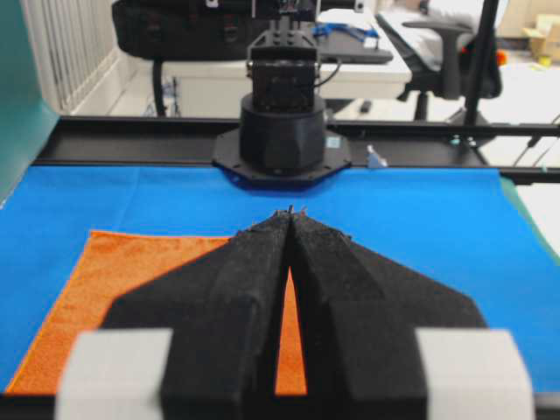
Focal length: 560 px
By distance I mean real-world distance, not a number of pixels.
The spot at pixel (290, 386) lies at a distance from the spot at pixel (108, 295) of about 0.230 m.
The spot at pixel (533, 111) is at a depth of 3.106 m.
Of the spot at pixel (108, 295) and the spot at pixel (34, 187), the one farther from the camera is the spot at pixel (34, 187).
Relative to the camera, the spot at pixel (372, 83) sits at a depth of 1.602 m.
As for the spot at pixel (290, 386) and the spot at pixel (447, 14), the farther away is the spot at pixel (447, 14).
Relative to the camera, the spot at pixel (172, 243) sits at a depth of 0.660 m.
